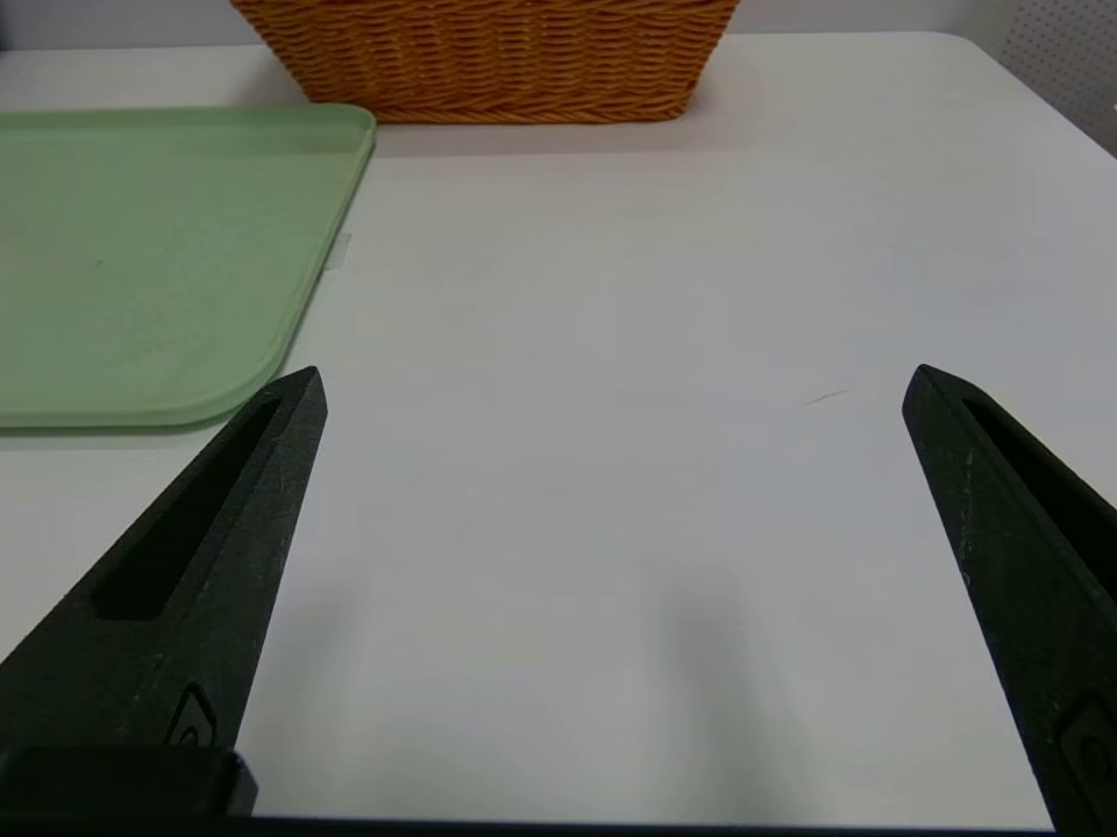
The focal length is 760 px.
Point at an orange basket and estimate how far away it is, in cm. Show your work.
Pixel: (419, 59)
Endpoints: (280, 61), (706, 61)
Size in pixels = 706 - 280 = 426 px
Actual size ~ 23.4 cm
Distance from the camera = focal length * actual size / size in pixels = 760 * 23.4 / 426 = 41.7 cm
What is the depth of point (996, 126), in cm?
43.3
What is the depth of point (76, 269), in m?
0.338
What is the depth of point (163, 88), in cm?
51.0
